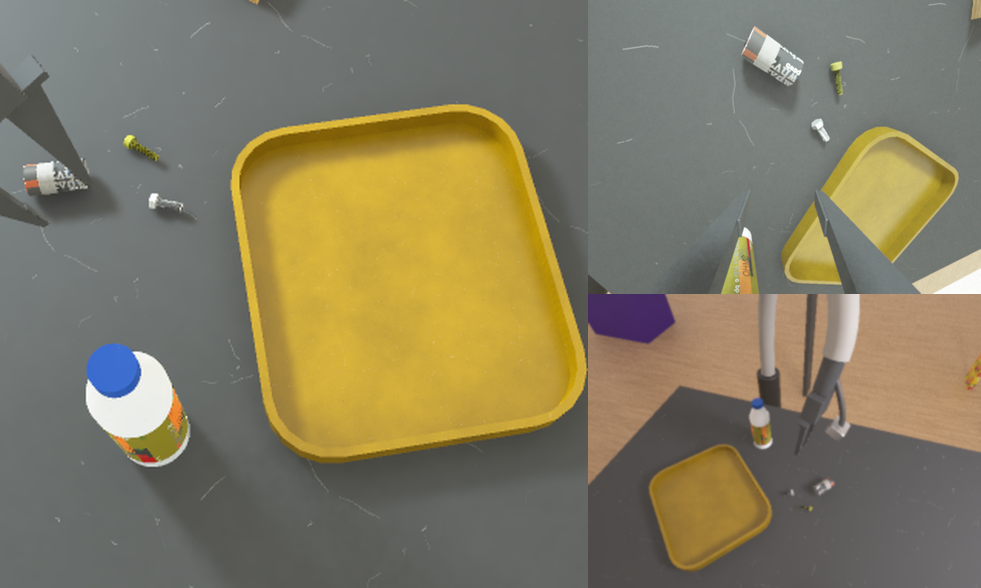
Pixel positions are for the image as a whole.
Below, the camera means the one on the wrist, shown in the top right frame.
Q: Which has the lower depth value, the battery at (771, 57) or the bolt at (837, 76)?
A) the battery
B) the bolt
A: A)
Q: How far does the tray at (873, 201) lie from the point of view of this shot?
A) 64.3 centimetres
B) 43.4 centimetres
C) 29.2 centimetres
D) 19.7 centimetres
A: C)
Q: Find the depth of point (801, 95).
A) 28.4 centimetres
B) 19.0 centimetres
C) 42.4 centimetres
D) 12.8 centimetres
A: B)
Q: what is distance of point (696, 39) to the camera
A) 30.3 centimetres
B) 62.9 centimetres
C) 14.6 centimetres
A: C)
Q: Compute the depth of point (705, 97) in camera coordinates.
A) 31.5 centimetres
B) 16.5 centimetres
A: B)
